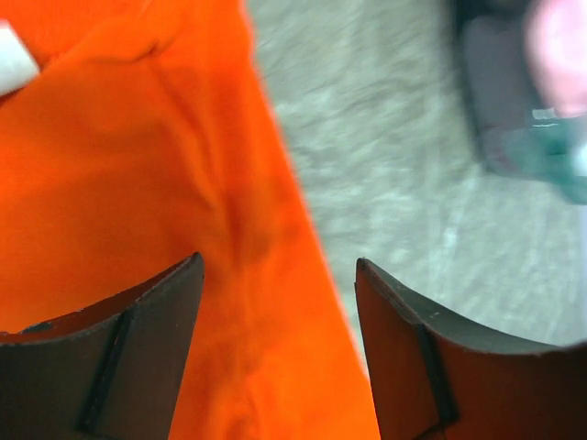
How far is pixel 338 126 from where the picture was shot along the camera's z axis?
232 millimetres

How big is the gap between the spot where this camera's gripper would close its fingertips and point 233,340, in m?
0.064

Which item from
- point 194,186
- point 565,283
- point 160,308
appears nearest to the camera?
point 160,308

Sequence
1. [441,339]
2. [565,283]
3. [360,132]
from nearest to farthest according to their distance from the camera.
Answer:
[441,339], [360,132], [565,283]

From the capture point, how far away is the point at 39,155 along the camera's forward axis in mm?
137

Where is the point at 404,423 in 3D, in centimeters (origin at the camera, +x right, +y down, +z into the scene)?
(2.7, 4.8, 8.4)

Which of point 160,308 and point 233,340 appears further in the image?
point 233,340

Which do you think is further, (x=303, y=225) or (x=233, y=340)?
(x=303, y=225)

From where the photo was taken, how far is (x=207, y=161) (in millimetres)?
177

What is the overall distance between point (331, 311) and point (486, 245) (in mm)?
227

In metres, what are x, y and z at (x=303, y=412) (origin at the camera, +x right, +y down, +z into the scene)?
(0.007, 0.120, 0.225)

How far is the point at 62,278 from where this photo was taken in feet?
0.476

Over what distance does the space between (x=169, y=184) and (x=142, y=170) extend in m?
0.013

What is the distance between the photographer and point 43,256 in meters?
0.141

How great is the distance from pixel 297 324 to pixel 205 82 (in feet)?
0.471

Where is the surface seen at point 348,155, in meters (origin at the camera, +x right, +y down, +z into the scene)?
(0.037, -0.045, 0.240)

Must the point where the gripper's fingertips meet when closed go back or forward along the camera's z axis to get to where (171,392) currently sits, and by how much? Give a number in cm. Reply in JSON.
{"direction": "back", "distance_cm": 3.6}

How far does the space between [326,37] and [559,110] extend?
0.168 metres

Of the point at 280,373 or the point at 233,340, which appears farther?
the point at 280,373

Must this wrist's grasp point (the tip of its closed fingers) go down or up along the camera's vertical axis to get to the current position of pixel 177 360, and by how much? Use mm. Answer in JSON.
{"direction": "down", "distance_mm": 28}

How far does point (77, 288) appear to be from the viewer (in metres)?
0.148

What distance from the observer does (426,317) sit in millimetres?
85

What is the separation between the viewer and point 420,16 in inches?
10.87

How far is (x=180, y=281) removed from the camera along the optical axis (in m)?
0.120

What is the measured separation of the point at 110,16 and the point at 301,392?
8.71 inches

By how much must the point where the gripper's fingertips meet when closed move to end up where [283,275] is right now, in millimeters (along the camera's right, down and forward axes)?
(1, 13, 59)

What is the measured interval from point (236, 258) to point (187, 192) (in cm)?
4.3
